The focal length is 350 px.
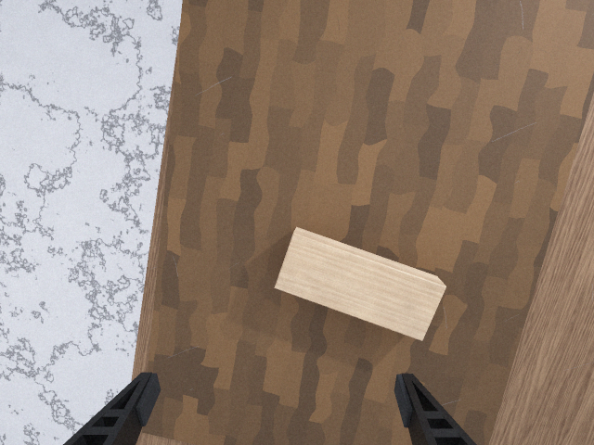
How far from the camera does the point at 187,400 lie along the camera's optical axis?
38.1 cm

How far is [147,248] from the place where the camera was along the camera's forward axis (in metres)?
1.107

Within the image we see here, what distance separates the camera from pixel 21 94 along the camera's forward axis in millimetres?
1065

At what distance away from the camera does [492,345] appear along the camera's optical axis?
0.338m

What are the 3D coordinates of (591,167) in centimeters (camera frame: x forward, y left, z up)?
(30.6, -25.4, 4.8)

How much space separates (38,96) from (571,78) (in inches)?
50.69

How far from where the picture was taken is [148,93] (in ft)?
3.370

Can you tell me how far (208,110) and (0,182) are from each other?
116.5 centimetres

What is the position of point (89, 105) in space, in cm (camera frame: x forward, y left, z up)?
(105.0, 61.5, 34.8)

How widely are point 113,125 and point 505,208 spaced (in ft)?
3.522

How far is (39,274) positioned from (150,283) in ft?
3.477

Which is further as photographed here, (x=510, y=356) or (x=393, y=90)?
(x=510, y=356)

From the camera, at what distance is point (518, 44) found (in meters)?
0.294

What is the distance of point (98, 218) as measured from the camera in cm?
110.6

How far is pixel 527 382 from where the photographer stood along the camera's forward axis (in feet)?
1.125

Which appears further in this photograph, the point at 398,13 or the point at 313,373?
the point at 313,373

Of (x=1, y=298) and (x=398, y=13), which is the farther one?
(x=1, y=298)
